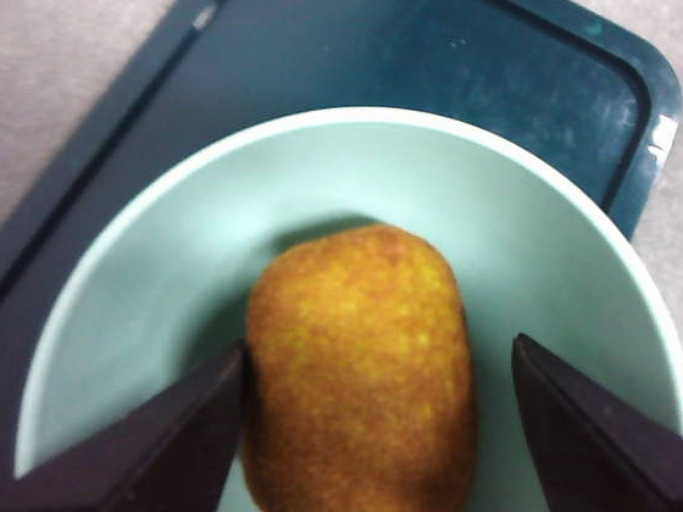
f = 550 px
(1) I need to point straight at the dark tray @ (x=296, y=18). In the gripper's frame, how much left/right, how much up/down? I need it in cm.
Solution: It's 3.1 centimeters to the left and 6.9 centimeters up in the gripper's frame.
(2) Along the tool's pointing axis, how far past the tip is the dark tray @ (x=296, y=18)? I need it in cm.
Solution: Estimated 9.7 centimeters.
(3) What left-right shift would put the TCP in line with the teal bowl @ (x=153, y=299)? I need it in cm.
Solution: 5.2 centimeters to the left, approximately.
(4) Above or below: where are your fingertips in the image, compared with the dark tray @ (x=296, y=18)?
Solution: In the image, the fingertips are below the dark tray @ (x=296, y=18).
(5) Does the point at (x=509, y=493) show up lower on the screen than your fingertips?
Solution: Yes.
